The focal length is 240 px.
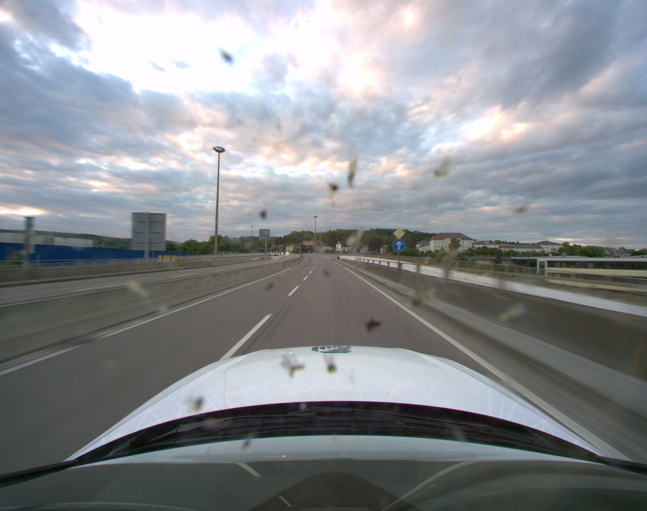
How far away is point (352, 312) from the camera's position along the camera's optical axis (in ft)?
21.4

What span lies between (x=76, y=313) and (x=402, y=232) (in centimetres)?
1148

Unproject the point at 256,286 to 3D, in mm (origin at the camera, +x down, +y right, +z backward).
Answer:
(1642, -3700, -12603)

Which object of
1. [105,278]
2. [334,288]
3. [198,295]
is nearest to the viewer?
[198,295]

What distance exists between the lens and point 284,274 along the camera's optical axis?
68.2 feet

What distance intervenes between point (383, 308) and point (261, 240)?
210 feet

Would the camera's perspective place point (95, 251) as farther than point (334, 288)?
Yes

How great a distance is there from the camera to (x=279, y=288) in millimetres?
11596

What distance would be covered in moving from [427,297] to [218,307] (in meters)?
6.51

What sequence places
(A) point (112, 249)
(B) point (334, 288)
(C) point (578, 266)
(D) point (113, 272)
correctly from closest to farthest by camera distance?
(B) point (334, 288) < (D) point (113, 272) < (C) point (578, 266) < (A) point (112, 249)

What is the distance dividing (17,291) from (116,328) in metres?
9.30

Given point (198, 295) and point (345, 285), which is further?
point (345, 285)

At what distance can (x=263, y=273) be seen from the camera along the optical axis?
20.1m

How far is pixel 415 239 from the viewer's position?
459 inches

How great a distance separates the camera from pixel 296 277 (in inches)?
679

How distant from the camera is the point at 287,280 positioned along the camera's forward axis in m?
15.6

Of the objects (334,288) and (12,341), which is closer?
(12,341)

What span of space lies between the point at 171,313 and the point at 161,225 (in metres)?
20.3

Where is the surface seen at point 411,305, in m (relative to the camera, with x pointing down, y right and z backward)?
(1.53, 2.54, -7.37)

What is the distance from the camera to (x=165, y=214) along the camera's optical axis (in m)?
23.0

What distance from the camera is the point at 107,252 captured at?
6447cm

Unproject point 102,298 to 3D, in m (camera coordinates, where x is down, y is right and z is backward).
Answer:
(1.09, -5.61, -6.02)

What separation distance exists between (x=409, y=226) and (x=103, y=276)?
61.8ft
